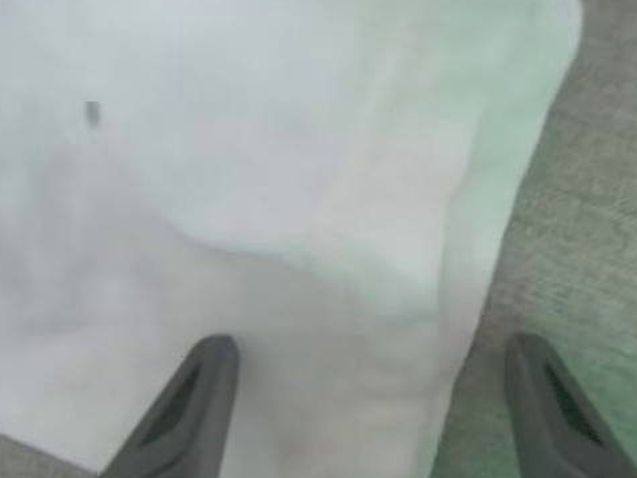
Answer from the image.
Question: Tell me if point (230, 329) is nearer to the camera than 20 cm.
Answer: Yep.

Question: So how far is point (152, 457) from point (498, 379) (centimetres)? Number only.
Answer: 6.0

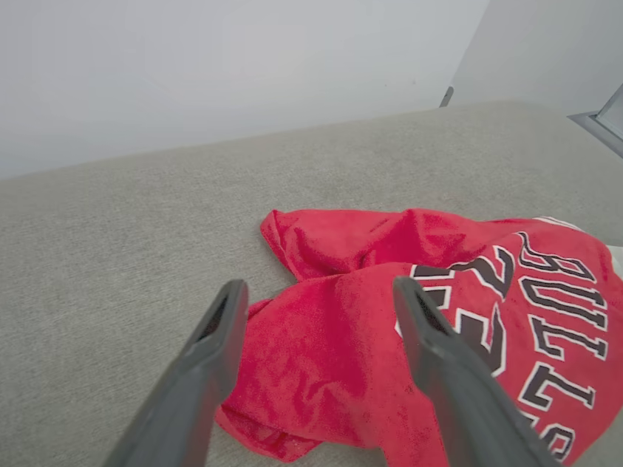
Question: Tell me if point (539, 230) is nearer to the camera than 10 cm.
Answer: Nope.

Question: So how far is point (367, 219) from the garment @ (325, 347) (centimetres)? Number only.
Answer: 11.5

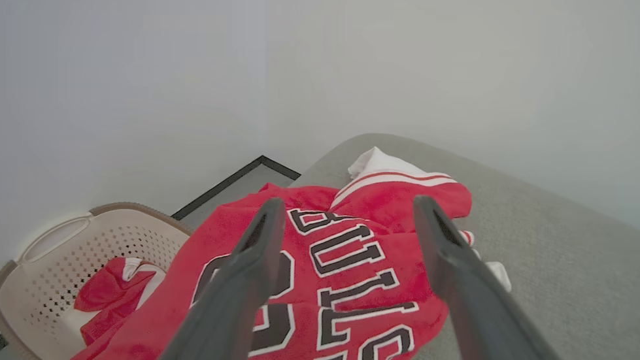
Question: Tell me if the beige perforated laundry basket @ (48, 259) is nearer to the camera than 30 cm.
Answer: Nope.

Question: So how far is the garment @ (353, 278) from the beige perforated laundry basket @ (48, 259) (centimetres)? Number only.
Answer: 52.2

